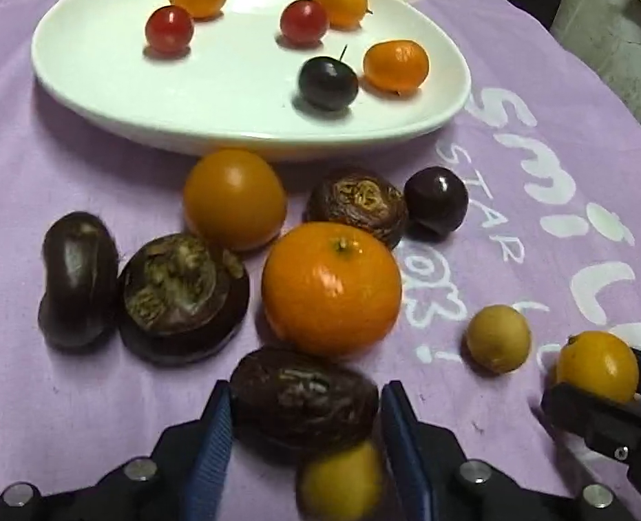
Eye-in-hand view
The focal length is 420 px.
<question>Say the depth of the spot at x=312, y=226. Use centimeters. Round it. Format: JSON</question>
<answer>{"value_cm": 13}</answer>
<question>Camera distance of the wrinkled dark fruit at x=303, y=398 (centimeters)? Round it. Format: JSON</question>
<answer>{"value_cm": 10}</answer>
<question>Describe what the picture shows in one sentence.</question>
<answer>Robot gripper fingers reach toward assorted fruits and vegetables on a cloth-covered table, with a plate of small tomatoes behind them.</answer>
<question>I want to know how far the spot at x=86, y=234 is from the wrinkled dark fruit at x=303, y=398. Use centimeters. Round it. Format: JSON</question>
<answer>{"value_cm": 8}</answer>
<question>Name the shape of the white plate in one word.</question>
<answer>Oval</answer>
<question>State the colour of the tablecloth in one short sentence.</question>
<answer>The tablecloth is light purple.</answer>
